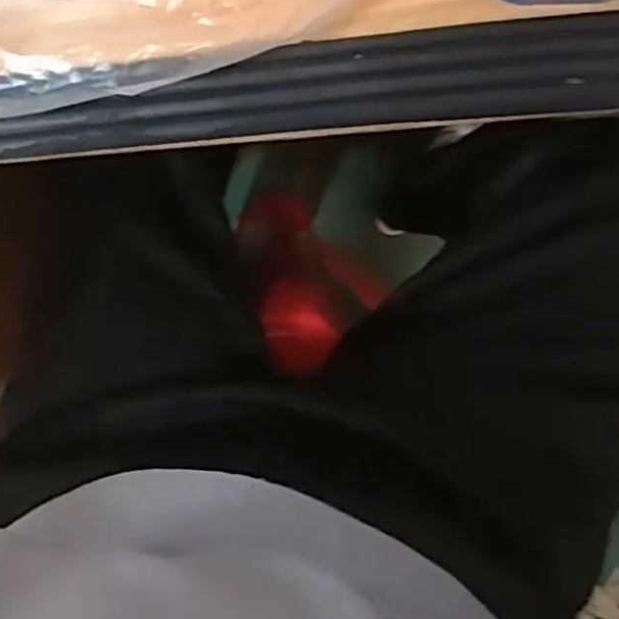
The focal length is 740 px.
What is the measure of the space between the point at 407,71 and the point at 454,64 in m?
0.024

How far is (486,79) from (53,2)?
22.7 cm

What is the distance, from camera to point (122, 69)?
1.172 feet

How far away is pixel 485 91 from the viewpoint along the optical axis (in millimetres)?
394

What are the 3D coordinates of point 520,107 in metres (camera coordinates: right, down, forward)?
(0.107, -0.107, 0.399)

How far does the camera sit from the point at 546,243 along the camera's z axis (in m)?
0.573

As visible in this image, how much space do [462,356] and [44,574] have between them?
0.388 metres

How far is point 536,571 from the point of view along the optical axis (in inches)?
22.29

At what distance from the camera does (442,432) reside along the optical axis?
606 mm

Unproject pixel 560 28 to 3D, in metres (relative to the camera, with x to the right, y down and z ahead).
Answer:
(0.119, -0.137, 0.369)

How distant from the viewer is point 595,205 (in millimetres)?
550

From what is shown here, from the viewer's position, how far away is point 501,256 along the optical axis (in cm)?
59.3

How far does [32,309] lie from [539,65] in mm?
401

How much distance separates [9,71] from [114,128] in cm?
6.3

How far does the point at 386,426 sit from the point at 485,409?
0.075 m

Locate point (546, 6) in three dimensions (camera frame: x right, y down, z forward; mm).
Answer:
(112, -148, 368)

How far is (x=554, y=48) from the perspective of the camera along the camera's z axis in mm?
375

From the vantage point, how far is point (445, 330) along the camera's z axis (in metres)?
0.613
